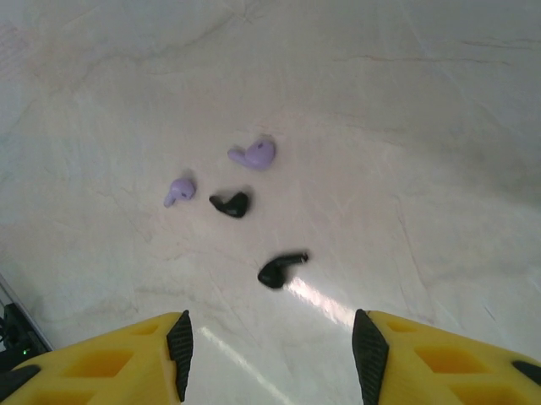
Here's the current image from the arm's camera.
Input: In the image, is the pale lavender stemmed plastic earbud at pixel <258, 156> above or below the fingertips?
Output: The pale lavender stemmed plastic earbud at pixel <258, 156> appears above the fingertips in the image.
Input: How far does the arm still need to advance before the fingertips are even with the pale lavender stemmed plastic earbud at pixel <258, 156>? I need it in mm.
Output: Still 111 mm.
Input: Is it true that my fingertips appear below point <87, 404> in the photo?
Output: Nope.
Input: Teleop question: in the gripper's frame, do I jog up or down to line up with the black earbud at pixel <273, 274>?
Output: It's down.
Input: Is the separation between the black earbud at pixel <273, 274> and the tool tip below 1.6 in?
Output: nope
